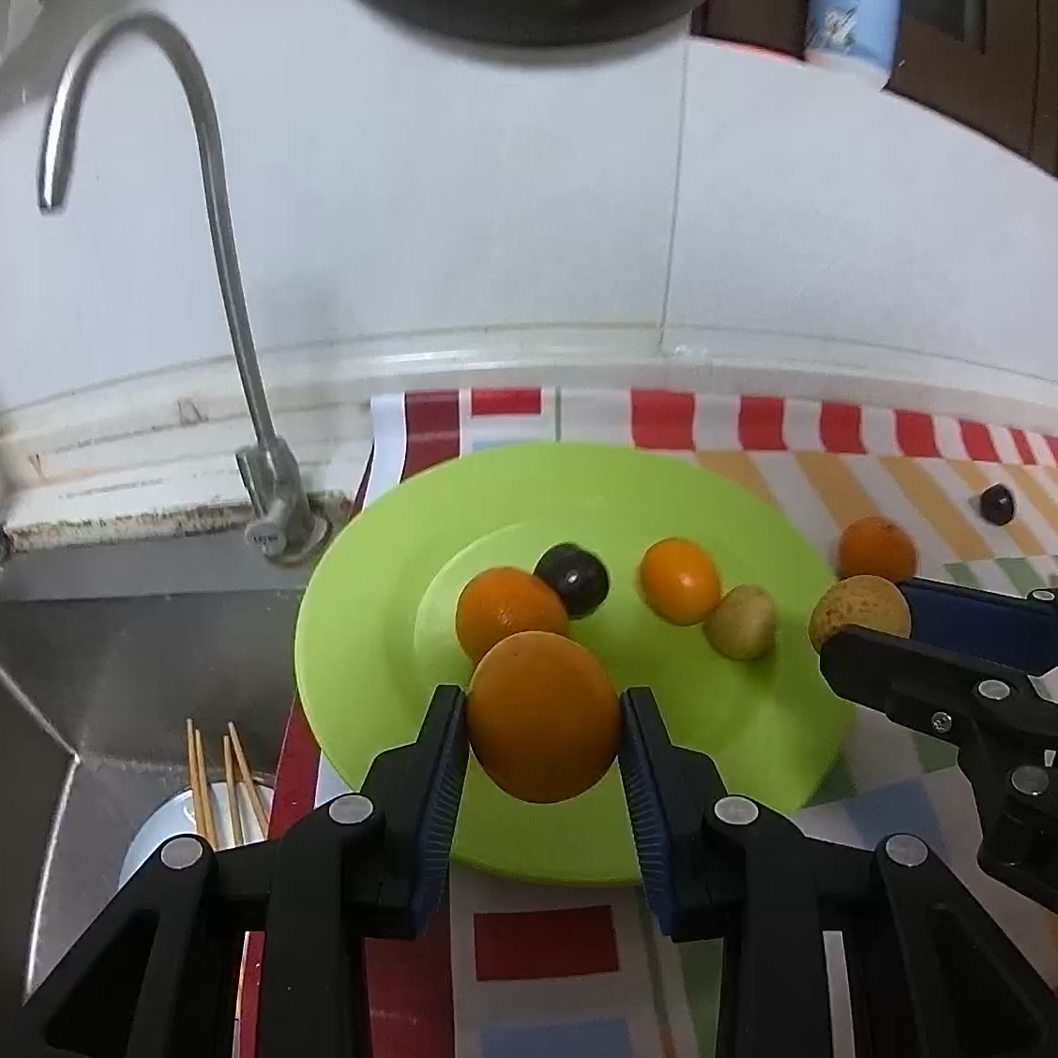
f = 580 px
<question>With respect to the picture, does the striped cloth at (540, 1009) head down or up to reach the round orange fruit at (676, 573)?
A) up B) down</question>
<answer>A</answer>
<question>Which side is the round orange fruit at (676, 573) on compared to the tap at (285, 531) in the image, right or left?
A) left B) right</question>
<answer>B</answer>
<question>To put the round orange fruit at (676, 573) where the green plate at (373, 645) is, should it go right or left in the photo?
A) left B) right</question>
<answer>A</answer>
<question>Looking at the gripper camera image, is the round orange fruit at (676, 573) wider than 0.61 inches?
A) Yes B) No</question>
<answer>A</answer>
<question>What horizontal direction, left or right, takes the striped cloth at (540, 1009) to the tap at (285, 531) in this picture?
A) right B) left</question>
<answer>B</answer>
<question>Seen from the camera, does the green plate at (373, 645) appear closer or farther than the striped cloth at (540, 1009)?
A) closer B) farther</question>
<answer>B</answer>
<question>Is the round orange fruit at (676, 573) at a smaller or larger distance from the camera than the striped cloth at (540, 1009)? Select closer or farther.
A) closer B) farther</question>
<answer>B</answer>
